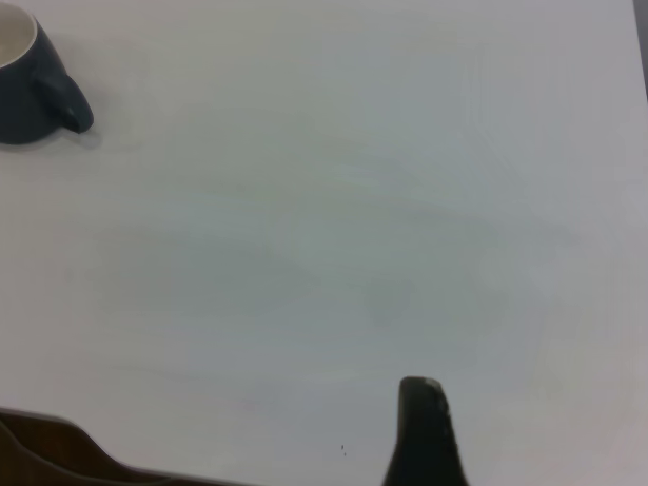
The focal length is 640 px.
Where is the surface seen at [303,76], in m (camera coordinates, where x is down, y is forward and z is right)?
(-0.160, 0.616, -0.019)

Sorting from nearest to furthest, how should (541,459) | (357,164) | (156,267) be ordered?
(541,459), (156,267), (357,164)

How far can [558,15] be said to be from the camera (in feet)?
2.223

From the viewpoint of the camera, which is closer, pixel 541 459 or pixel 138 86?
pixel 541 459

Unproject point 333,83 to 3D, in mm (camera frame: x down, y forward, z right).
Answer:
(-152, 614, 9)

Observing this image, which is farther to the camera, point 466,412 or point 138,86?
point 138,86

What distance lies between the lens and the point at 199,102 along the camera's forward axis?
1.942 feet

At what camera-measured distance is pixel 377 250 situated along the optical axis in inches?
20.84

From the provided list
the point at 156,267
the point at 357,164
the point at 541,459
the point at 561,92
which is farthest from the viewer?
the point at 561,92

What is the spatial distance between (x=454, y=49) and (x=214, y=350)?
0.384 meters

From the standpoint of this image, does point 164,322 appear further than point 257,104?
No

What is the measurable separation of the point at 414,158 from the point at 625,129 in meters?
0.205

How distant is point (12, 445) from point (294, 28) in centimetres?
44.8

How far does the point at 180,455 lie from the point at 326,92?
1.143 feet

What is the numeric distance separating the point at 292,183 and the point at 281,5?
21.9cm

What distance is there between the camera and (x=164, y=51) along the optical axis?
620 millimetres

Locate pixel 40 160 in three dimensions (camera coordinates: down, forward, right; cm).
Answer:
(-7.0, 55.0, -24.2)

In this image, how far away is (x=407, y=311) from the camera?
1.655 feet

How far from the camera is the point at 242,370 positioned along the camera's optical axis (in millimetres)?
473

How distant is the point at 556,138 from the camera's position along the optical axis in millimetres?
597

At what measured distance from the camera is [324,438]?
45.3 centimetres

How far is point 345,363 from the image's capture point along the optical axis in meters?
0.481

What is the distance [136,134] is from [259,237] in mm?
152
